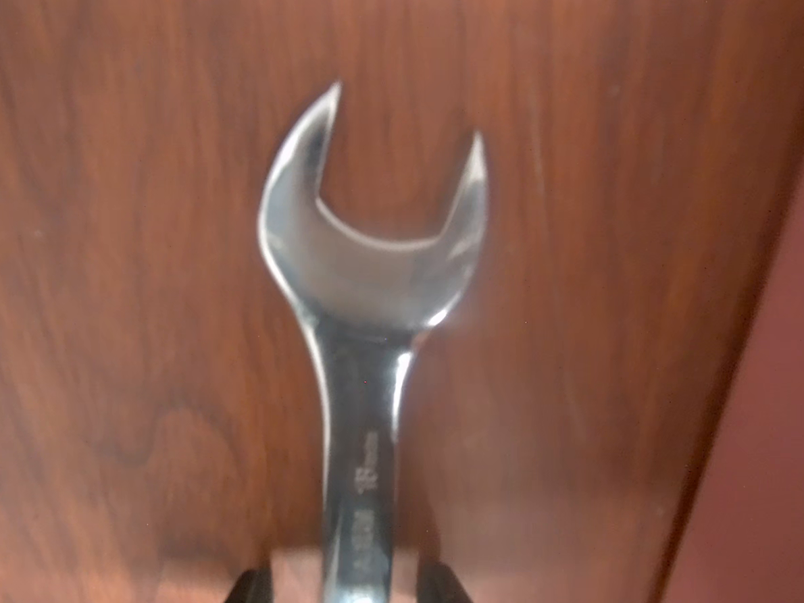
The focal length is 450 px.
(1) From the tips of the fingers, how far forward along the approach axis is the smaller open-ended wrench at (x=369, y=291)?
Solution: 9 mm.
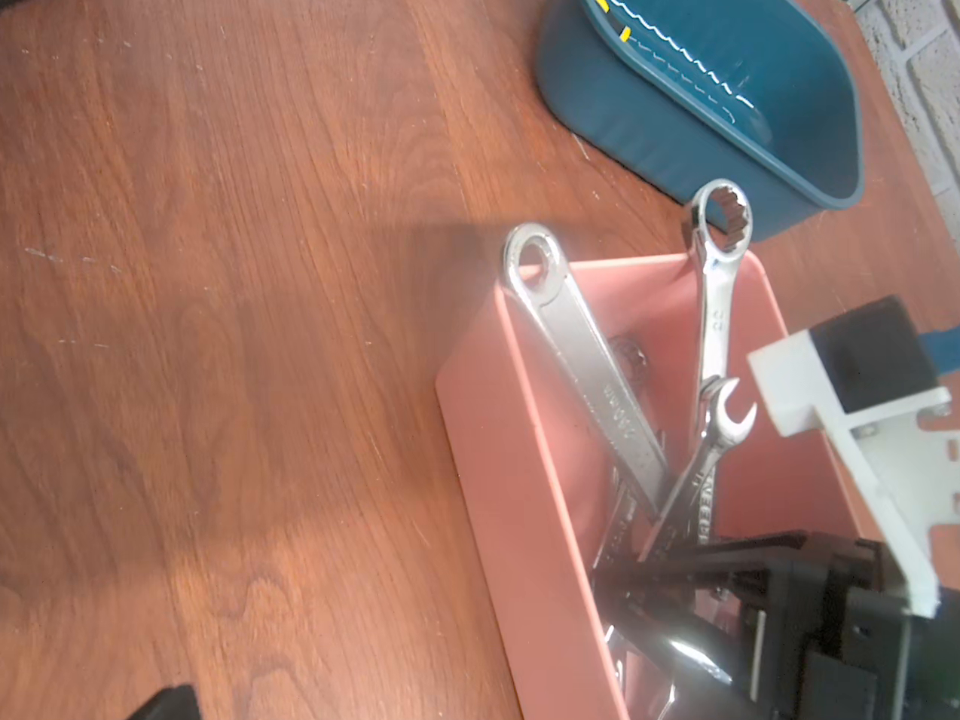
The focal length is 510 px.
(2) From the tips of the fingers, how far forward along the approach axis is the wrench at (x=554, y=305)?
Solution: 120 mm.
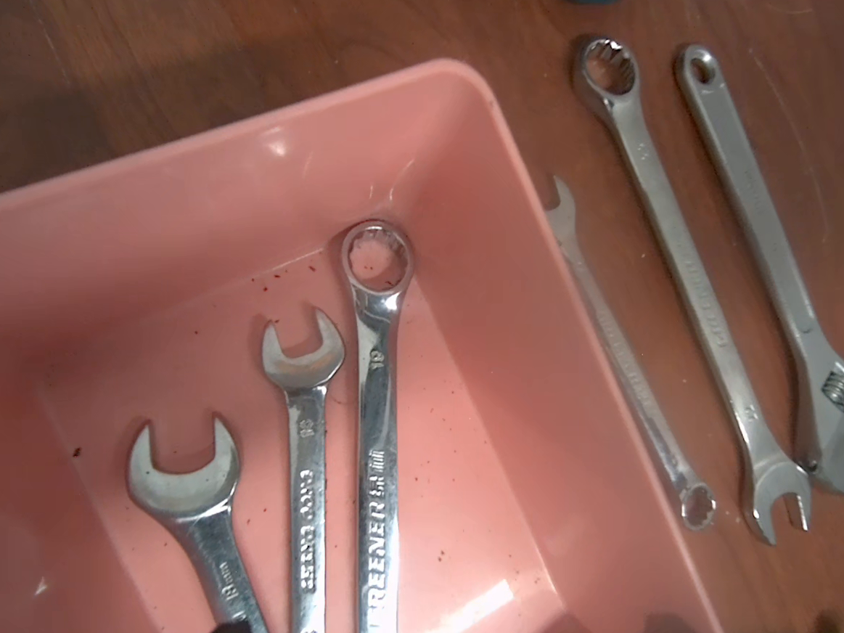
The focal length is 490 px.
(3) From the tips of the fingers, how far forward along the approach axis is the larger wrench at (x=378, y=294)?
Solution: 124 mm.
